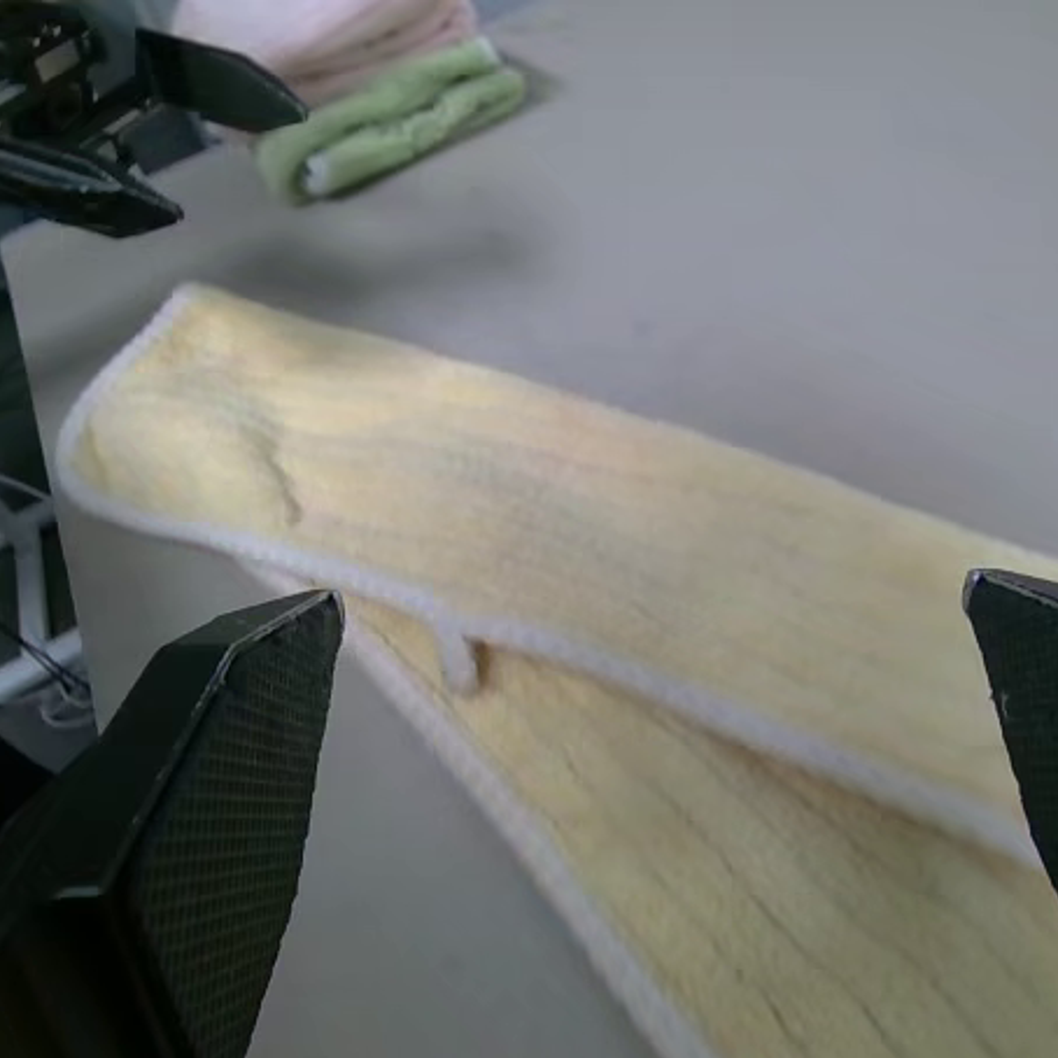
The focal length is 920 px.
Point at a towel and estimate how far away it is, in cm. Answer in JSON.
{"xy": [434, 99], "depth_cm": 52.6}
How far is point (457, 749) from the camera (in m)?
0.235
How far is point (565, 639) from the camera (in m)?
0.251
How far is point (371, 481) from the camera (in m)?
0.320
